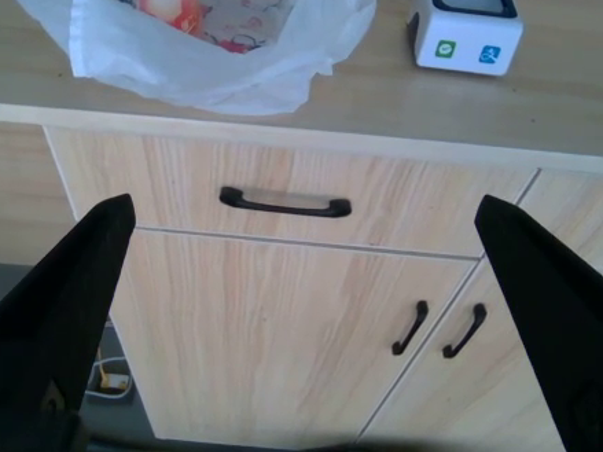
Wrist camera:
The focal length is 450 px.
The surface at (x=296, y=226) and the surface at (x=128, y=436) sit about 89 centimetres from each other.
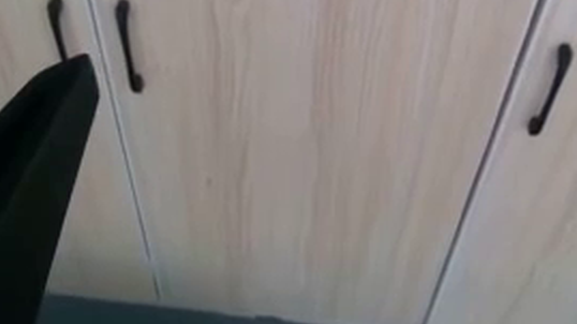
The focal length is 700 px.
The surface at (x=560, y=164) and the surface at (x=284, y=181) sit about 36 centimetres from each other.
